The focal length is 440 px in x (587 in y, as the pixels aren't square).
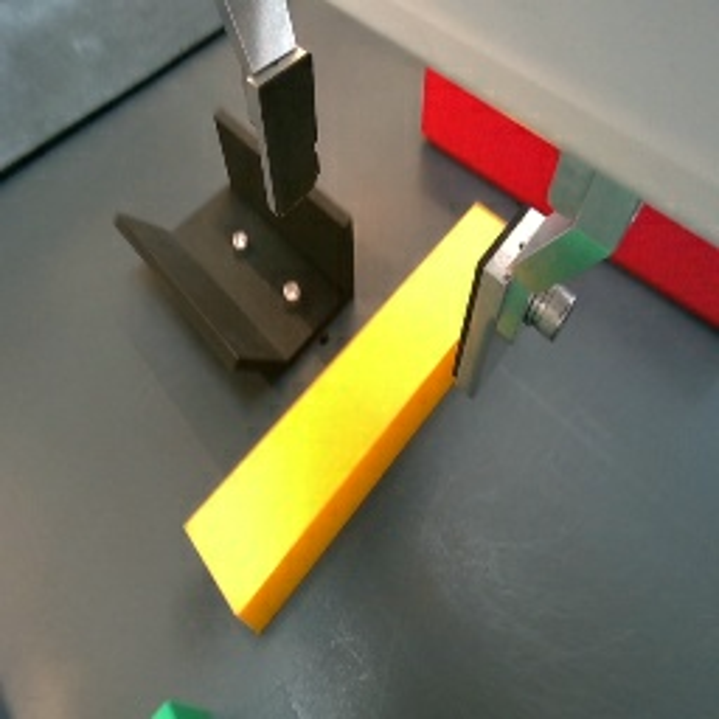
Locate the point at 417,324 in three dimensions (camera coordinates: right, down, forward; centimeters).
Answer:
(3.3, -1.3, 21.8)

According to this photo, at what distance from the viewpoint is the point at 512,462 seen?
22.4 cm

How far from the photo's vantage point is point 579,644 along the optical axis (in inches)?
7.39

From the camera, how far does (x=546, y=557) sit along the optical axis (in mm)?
204

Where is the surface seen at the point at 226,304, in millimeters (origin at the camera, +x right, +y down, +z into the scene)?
(-73, -24, 256)

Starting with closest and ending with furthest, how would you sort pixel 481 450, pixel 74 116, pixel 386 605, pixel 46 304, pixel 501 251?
pixel 501 251, pixel 386 605, pixel 481 450, pixel 46 304, pixel 74 116

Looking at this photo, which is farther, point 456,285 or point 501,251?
point 456,285

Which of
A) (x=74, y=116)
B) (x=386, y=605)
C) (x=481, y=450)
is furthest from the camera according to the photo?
(x=74, y=116)

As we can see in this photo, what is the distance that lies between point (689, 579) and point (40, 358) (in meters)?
0.360

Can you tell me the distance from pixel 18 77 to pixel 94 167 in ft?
0.260

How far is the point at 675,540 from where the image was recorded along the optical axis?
0.204 m

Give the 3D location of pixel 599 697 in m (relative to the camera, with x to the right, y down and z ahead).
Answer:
(0.102, 0.105, 0.179)

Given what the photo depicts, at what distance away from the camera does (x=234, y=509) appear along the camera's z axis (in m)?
0.183

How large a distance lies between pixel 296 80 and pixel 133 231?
152 millimetres

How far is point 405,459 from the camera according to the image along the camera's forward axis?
0.748 ft

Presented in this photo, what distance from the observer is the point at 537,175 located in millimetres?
282

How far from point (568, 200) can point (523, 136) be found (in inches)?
8.09

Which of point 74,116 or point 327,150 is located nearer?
point 327,150

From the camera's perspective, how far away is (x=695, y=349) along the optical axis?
247 mm

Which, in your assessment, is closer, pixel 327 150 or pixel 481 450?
pixel 481 450

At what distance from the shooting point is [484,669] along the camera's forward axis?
0.185 m

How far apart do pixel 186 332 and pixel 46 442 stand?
8.8cm

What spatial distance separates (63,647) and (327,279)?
0.637ft
